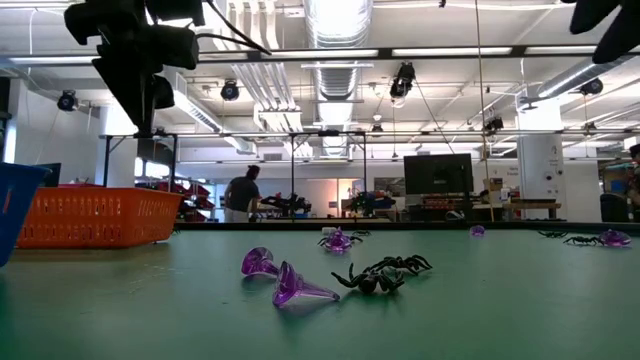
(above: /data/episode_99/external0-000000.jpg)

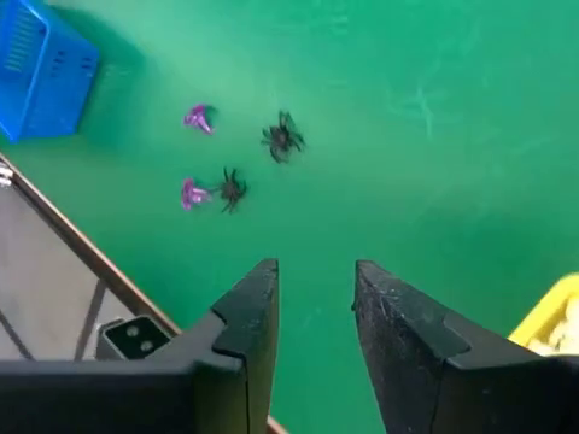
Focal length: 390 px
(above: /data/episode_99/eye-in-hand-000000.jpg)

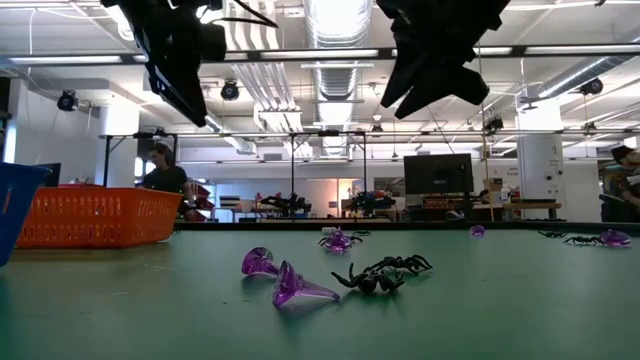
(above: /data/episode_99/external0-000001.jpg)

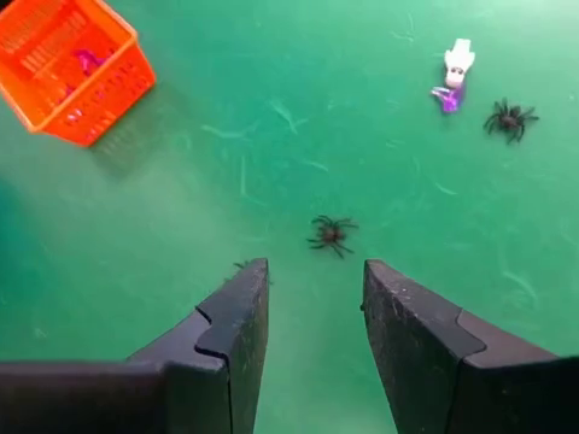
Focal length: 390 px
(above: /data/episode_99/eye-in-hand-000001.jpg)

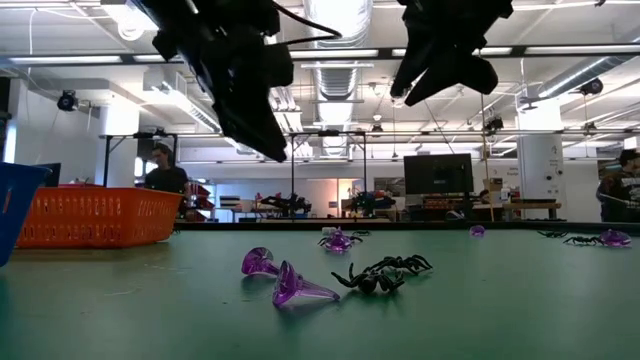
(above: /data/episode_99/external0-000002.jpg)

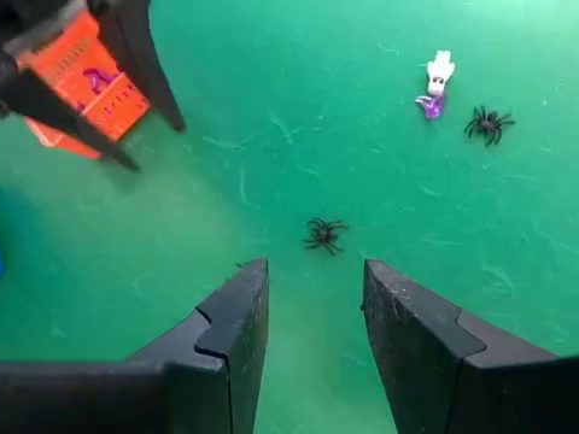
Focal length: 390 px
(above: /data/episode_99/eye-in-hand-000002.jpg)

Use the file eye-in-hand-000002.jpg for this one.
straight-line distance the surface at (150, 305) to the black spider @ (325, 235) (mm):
150
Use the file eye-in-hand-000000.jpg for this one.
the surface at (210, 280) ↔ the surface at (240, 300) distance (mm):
230
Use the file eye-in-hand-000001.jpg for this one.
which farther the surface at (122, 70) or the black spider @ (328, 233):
surface at (122, 70)
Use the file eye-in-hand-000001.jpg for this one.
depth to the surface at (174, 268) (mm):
294
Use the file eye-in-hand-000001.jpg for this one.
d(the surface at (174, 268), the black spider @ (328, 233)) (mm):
118
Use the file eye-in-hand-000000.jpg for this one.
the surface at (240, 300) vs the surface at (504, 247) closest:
surface at (240, 300)
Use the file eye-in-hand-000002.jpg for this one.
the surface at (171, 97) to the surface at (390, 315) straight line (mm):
187
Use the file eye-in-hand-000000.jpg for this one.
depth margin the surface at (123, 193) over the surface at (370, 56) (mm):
127
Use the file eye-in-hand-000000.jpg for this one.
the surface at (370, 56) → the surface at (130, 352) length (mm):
262
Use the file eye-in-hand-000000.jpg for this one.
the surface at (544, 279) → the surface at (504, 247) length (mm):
22
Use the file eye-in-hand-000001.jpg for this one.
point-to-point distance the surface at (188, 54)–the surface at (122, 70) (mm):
69
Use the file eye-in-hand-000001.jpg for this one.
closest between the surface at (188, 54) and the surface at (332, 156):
surface at (332, 156)
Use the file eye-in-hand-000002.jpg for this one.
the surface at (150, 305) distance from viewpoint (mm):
313
